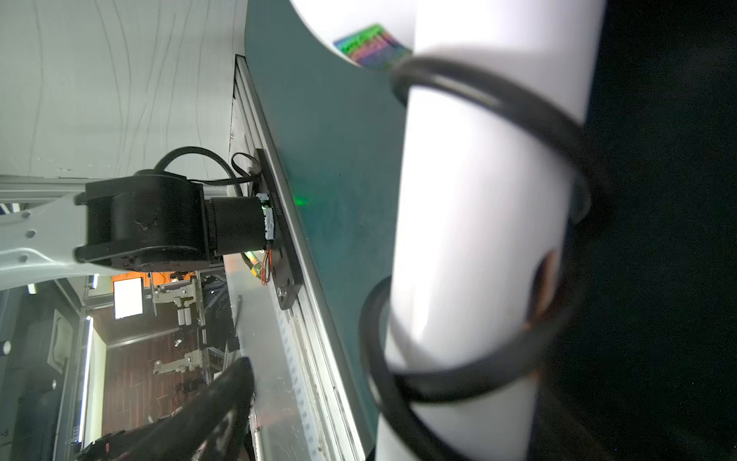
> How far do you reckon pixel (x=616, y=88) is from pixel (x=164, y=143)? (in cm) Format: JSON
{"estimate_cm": 69.3}
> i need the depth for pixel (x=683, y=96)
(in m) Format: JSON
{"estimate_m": 0.064}
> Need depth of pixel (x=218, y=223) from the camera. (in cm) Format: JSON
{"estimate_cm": 28.4}
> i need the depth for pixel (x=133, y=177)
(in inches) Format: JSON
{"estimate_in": 9.3}
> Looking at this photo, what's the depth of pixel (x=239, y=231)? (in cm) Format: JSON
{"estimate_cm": 29.4}
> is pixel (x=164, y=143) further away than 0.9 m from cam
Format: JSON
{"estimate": false}
